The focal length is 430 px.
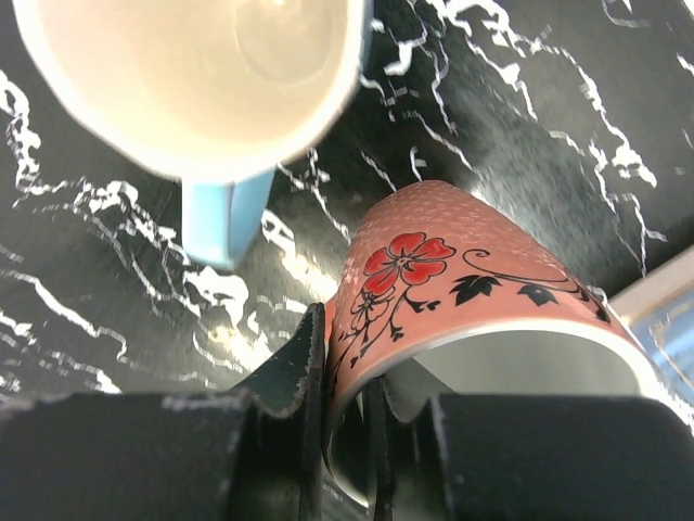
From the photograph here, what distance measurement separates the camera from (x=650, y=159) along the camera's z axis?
8.07 inches

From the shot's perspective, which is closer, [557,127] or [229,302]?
[557,127]

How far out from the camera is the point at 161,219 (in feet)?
0.787

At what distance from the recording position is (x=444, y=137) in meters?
0.209

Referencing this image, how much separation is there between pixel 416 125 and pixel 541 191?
7.2 centimetres

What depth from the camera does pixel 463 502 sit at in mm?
29

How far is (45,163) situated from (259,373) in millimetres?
220

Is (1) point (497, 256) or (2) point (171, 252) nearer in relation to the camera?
(1) point (497, 256)

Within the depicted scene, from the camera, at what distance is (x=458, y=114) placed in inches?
8.01

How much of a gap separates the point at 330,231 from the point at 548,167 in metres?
0.116

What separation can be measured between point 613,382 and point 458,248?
0.054 metres

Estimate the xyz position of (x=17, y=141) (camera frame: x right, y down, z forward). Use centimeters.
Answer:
(-18.1, -6.7, 22.7)

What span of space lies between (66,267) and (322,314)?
0.671 feet

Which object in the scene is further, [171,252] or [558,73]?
[171,252]

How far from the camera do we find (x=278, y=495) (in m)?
0.057

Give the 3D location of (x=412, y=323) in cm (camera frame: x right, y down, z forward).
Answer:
(1.3, 1.2, 8.9)

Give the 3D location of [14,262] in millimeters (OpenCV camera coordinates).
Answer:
(-208, -2, 260)

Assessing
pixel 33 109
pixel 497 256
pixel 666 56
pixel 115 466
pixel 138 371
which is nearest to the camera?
pixel 115 466

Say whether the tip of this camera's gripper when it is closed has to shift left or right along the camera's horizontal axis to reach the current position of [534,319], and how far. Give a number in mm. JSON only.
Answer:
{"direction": "right", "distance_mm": 37}

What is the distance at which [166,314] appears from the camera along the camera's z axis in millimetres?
267

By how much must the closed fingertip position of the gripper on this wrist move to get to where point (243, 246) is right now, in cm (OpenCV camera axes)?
(-3.6, -2.6, 0.0)

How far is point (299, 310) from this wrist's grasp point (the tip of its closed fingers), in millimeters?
112

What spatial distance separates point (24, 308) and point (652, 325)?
14.76 inches

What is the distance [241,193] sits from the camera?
0.130 m

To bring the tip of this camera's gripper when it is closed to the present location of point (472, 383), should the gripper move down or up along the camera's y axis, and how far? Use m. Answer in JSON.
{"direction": "down", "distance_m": 0.024}

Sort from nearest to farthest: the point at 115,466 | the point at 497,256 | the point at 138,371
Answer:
the point at 115,466, the point at 497,256, the point at 138,371

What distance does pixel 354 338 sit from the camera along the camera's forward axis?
0.099m
